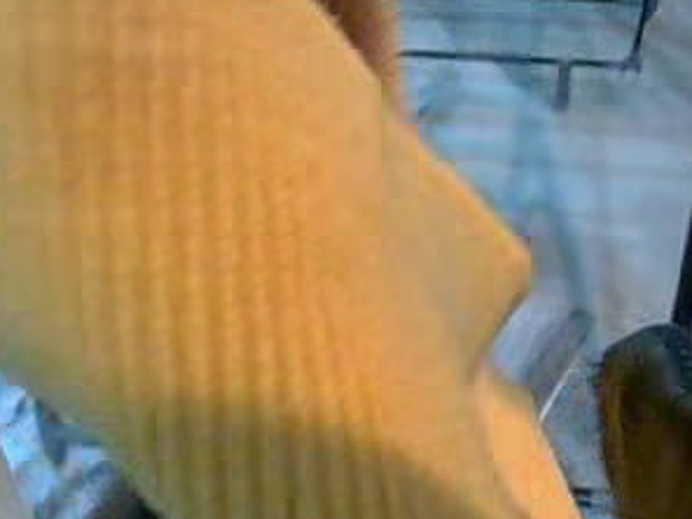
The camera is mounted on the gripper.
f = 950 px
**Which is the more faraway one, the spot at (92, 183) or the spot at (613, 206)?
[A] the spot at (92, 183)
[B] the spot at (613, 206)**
B

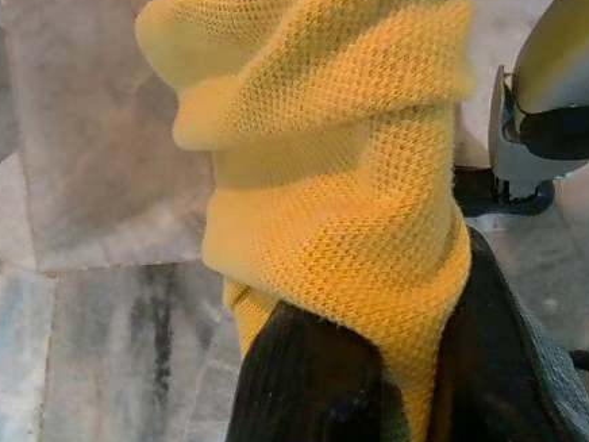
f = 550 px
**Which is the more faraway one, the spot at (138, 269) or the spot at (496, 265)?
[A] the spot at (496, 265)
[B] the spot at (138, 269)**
B

